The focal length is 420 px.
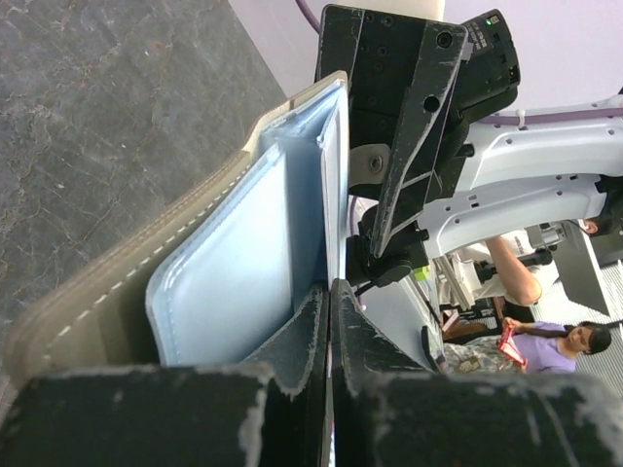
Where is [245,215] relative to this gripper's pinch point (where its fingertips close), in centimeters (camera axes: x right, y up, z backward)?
(-2.2, 2.3, 5.1)

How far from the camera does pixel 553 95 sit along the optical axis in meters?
0.672

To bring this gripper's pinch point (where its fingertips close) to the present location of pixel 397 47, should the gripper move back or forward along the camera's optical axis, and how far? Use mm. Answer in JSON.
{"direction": "forward", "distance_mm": 71}

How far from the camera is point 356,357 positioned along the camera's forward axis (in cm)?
7.9

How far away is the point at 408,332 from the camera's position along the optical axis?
31.91 inches

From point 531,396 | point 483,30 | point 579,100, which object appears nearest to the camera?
point 531,396

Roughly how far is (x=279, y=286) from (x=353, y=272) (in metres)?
0.408

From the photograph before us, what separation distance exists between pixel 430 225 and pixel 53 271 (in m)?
0.354

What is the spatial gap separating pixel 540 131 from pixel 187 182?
1.042ft

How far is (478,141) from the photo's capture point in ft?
1.158

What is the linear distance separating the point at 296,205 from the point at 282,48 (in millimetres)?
628

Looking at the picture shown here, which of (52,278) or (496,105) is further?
(496,105)

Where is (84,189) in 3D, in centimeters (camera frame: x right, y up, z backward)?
(-15.2, 3.0, -28.9)

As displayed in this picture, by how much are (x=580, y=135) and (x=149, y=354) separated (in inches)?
15.70

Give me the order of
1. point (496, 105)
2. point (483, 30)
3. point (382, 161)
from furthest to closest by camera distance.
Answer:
point (496, 105), point (483, 30), point (382, 161)

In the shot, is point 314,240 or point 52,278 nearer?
point 314,240

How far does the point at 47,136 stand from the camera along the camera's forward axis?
0.279 m

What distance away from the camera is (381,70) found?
0.741 feet

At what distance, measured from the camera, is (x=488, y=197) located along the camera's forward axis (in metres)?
0.449

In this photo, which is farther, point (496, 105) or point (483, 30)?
point (496, 105)

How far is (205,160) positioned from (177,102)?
0.200 feet

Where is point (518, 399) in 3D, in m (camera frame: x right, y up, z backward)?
(0.016, -0.013, -0.032)

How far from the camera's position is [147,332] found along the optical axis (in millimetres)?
77

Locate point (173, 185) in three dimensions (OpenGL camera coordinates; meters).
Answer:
(-0.118, 0.042, -0.370)

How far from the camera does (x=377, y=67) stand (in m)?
0.226

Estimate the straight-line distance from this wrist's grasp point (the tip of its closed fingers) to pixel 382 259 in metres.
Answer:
0.343

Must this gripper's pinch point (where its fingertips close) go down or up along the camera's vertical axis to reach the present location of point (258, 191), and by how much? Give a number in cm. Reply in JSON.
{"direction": "up", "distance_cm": 2.9}
